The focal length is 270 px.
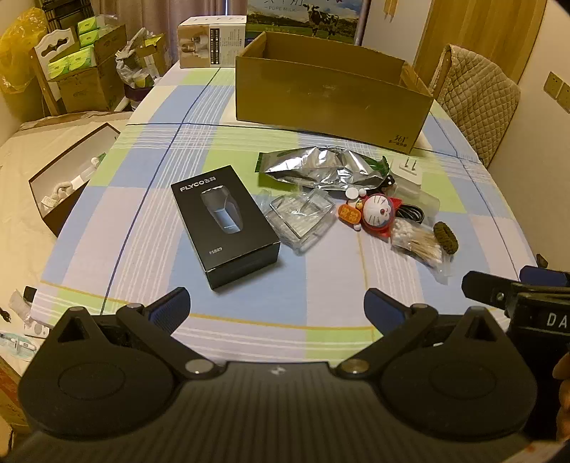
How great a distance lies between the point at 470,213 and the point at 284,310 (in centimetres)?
36.9

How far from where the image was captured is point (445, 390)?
0.143 feet

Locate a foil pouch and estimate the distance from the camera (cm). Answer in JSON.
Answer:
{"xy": [321, 167], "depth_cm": 35.3}

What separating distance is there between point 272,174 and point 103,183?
0.868ft

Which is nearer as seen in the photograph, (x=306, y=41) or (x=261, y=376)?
(x=261, y=376)

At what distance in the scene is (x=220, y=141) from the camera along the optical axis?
0.43 m

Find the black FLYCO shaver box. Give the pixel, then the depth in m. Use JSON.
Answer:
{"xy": [224, 223], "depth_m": 0.266}

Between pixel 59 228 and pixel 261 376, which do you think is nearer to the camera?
pixel 261 376

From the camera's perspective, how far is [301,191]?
0.36m

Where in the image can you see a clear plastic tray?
(303, 221)

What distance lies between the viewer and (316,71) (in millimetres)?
360

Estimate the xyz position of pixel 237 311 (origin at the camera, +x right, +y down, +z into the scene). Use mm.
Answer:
(-41, 87, 258)

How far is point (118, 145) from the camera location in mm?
406

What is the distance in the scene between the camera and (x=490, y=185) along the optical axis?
441 millimetres

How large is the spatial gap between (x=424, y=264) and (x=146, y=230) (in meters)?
0.36

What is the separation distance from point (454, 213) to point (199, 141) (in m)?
0.45

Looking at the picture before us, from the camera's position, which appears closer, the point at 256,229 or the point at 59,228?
the point at 256,229

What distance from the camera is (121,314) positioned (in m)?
0.08

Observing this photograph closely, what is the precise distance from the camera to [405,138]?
1.404 feet

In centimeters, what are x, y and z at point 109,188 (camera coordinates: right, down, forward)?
(-25.6, -5.8, 34.3)
